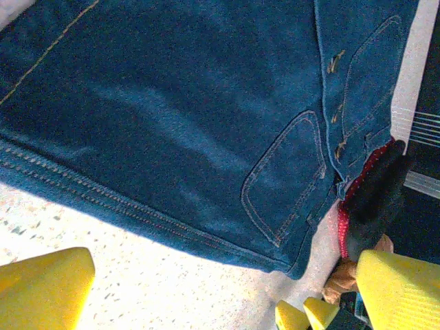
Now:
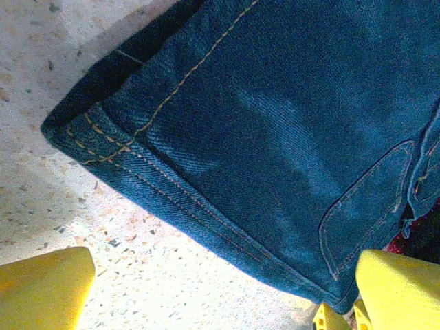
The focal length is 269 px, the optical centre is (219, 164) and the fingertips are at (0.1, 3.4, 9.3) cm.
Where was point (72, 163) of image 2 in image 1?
out of view
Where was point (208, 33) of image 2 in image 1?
[32, 44]
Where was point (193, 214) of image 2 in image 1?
[82, 194]
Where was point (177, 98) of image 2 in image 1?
[17, 95]
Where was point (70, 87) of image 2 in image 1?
out of view
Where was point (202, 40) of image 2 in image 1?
[26, 51]
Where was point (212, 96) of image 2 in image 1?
[62, 92]
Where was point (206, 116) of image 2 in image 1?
[64, 110]
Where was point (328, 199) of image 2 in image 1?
[238, 171]
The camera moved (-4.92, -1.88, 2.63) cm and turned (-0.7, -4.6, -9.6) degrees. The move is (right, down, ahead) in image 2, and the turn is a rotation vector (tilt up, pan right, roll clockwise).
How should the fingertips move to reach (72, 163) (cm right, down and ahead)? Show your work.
Match in image 1: out of view, so can't triangulate
Depth by eye ~ 8.8 cm
Right of the camera = (x - centre x) * depth / focal length = (72 - 219) * 8.8 / 269 = -4.8 cm
Down from the camera = (y - centre y) * depth / focal length = (163 - 164) * 8.8 / 269 = 0.0 cm
Offset = (right, down, depth) - fingertips = (-4.8, 0.0, 8.8) - (0.1, 3.4, 9.3) = (-4.9, -3.4, -0.5) cm
Between the fingers? no
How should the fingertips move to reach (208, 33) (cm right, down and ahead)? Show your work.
Match in image 1: (32, 44)
Lens distortion: small
Corrected for the turn = (32, 44) rotated by (0.7, 4.6, 9.6) degrees = (83, 19)
Parallax in x = 83 - 208 = -125 px
Pixels from centre = 83 - 219 = -136 px
Depth = (focal length * move right - pixels from centre * move ahead) / parallax = (269 * (-4.92) - (-136) * 2.63) / (-125) = (-1323.48 - (-357.68)) / (-125) = -965.8 / (-125) = 7.7 cm
Right of the camera = (x - centre x) * depth / focal length = (208 - 219) * 7.7 / 269 = -0.3 cm
Down from the camera = (y - centre y) * depth / focal length = (33 - 164) * 7.7 / 269 = -3.7 cm
Offset = (right, down, depth) - fingertips = (-0.3, -3.7, 7.7) - (0.1, 3.4, 9.3) = (-0.4, -7.1, -1.6) cm
Between the fingers? no
